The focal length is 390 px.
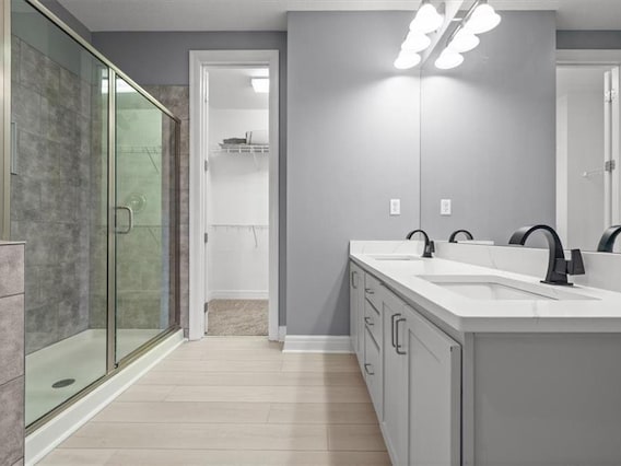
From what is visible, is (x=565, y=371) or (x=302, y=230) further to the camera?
(x=302, y=230)

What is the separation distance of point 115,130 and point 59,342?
125cm

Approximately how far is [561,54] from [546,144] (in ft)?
0.97

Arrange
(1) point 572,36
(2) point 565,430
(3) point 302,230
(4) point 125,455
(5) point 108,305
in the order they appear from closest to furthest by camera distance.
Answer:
(2) point 565,430, (1) point 572,36, (4) point 125,455, (5) point 108,305, (3) point 302,230

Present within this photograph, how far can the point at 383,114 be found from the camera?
2876 millimetres

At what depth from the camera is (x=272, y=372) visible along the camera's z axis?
8.08 feet

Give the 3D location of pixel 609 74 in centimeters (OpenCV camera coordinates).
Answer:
(80, -42, 104)

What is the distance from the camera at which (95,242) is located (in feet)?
7.50

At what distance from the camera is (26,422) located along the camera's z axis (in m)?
1.54

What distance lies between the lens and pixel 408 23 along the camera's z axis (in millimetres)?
2869

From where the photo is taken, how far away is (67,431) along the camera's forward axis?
1.71m

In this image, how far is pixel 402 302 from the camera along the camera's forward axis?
1153mm

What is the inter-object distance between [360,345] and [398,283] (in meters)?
1.22

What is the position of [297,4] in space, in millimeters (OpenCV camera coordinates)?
(-90, -1646, 2831)

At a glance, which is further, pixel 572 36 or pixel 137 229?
pixel 137 229

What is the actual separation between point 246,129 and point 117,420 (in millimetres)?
4014

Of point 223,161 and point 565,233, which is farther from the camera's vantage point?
point 223,161

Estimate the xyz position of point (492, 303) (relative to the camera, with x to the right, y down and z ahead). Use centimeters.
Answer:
(37, 14, 80)

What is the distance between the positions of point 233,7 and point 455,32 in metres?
1.61

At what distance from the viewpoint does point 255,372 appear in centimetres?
247

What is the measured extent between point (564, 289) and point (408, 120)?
2057 mm

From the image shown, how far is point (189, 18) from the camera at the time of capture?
303 cm

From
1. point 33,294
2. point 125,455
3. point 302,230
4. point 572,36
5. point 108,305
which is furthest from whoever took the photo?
point 302,230
